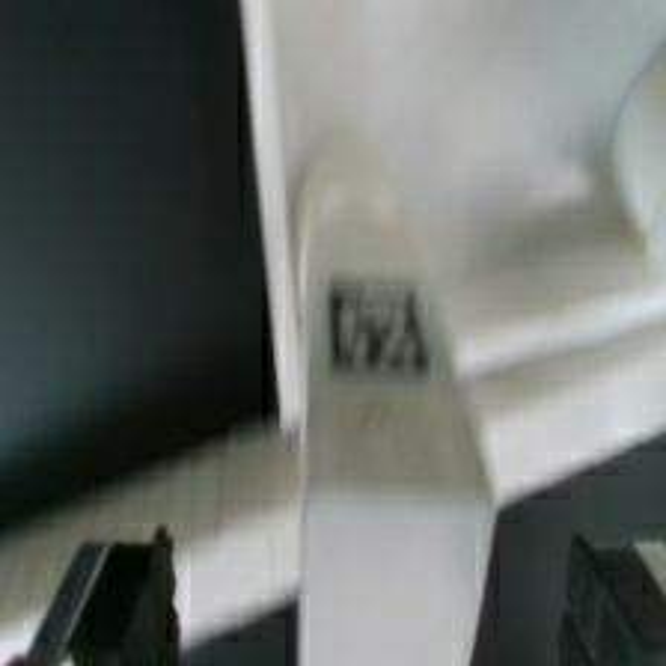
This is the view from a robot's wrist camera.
The spot at pixel (46, 84) is at a depth of 14cm.
The spot at pixel (108, 96) is at a depth of 15cm.
The spot at pixel (622, 215) is at a depth of 18cm.
